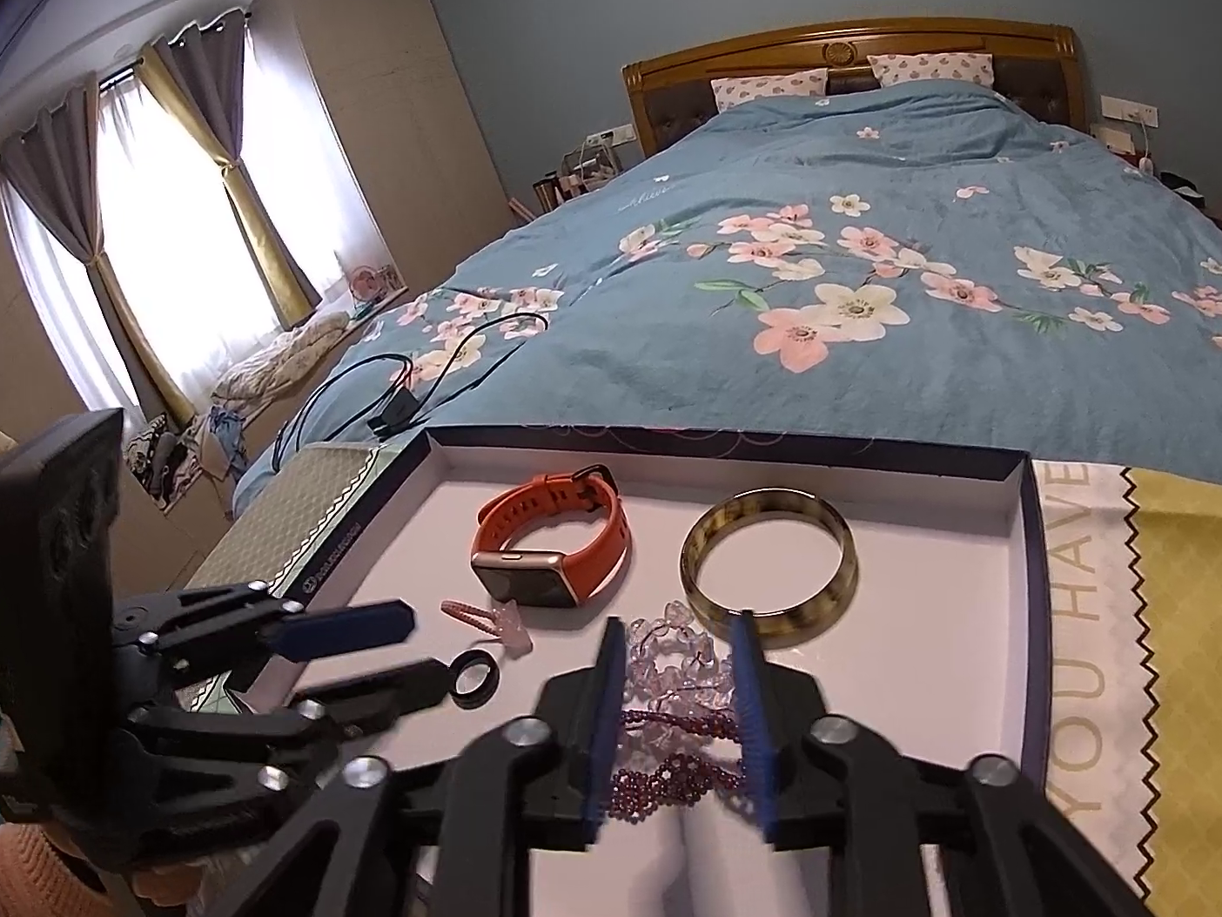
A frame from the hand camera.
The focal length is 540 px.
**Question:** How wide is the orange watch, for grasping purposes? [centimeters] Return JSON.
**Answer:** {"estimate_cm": 6.3}

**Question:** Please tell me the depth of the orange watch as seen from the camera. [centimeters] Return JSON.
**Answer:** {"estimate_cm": 18.8}

